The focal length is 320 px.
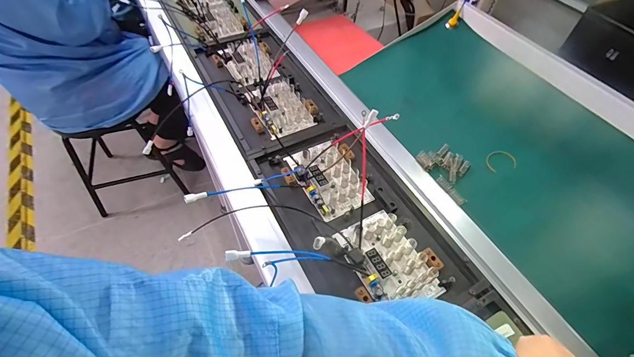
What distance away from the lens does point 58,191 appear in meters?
1.375

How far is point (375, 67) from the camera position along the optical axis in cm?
64.8

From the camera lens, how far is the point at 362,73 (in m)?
0.650

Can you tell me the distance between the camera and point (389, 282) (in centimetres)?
41.8

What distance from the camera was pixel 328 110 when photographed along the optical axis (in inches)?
23.31

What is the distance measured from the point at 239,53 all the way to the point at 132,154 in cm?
104.6

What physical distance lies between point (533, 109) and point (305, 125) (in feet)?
1.288

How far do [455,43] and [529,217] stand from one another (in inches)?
15.54

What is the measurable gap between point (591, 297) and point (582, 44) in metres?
2.390

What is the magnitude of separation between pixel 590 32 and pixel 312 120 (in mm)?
2419

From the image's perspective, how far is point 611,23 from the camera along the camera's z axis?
1.974m

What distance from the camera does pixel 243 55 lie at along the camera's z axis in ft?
2.239

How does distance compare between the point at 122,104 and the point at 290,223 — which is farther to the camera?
the point at 122,104

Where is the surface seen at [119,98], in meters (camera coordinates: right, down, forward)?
(-0.567, -0.229, 0.916)

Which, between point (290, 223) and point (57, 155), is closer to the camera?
point (290, 223)

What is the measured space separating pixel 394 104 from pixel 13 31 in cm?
85.3

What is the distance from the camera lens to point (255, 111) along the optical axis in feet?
1.958

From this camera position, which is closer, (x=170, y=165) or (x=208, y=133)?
(x=208, y=133)

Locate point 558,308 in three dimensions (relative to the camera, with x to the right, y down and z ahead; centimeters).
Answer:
(32.1, 17.3, 42.5)

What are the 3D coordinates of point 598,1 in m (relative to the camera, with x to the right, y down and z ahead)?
(1.718, -1.076, 1.948)

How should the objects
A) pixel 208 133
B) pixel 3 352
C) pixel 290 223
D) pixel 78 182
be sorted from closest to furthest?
pixel 3 352 → pixel 290 223 → pixel 208 133 → pixel 78 182

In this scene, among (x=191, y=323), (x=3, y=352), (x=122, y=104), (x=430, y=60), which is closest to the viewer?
(x=3, y=352)

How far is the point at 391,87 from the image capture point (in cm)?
61.6
